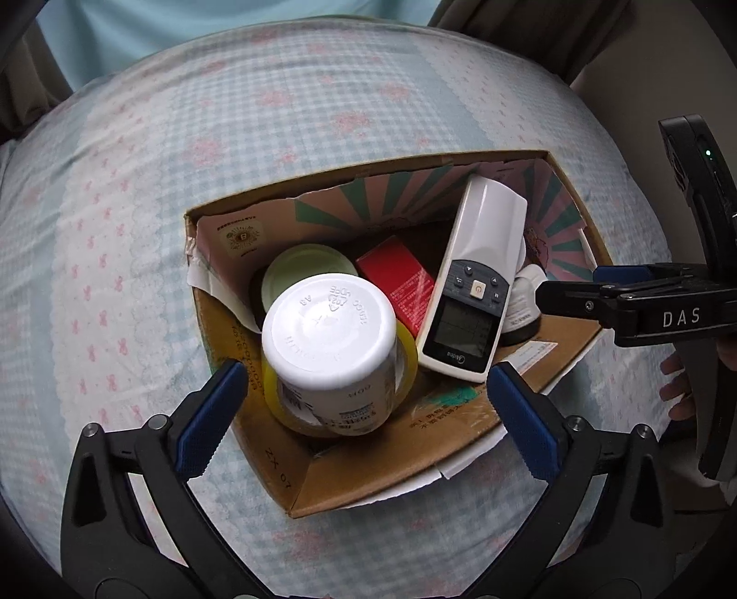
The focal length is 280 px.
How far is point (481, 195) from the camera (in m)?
0.202
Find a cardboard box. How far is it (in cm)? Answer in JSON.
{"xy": [308, 477], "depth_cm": 14.2}
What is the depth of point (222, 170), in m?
0.256
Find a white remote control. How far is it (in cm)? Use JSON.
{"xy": [461, 325], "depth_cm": 18.5}
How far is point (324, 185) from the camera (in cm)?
16.8
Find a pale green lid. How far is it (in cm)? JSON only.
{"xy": [298, 263], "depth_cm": 18.8}
